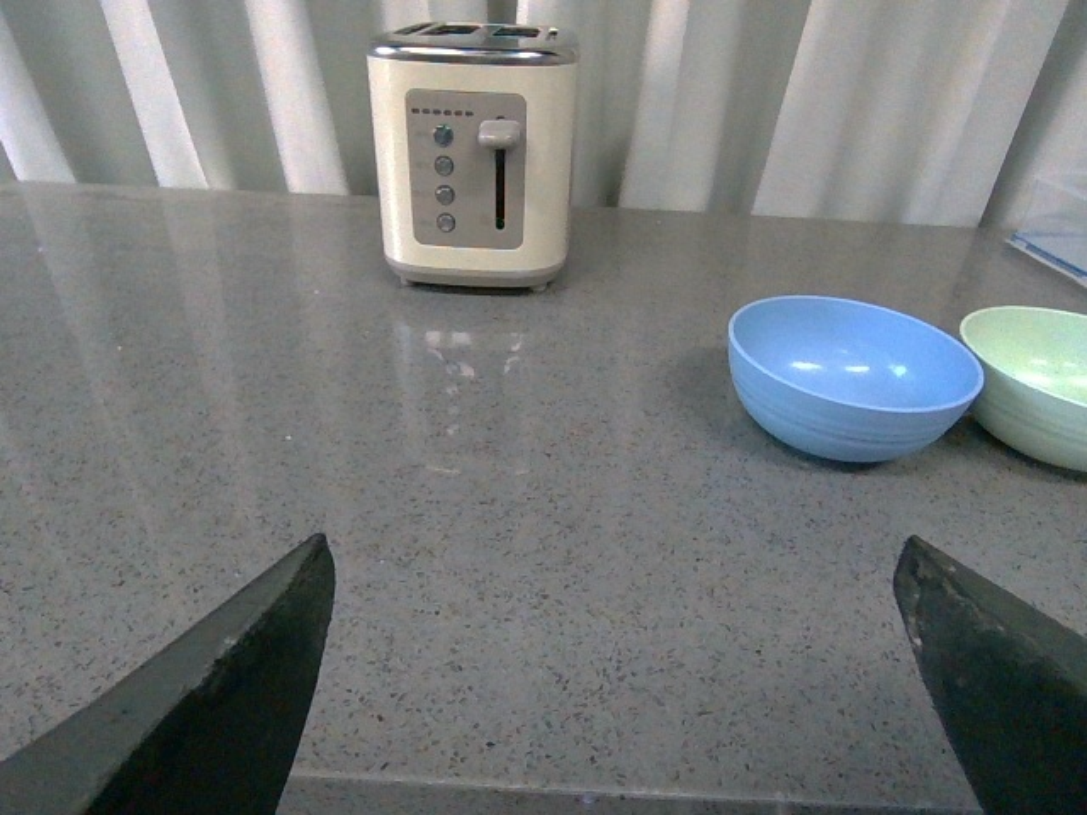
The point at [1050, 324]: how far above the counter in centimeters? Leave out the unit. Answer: 5
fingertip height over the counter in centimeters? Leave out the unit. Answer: 15
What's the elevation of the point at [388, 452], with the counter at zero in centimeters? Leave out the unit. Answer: 0
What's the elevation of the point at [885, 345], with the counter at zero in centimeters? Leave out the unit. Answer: 4
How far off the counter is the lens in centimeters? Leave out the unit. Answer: 22
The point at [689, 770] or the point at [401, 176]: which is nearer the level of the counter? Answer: point at [689, 770]
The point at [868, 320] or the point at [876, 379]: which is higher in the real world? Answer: point at [868, 320]
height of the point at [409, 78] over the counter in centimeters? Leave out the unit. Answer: 16
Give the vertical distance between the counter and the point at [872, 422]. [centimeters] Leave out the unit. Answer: 5
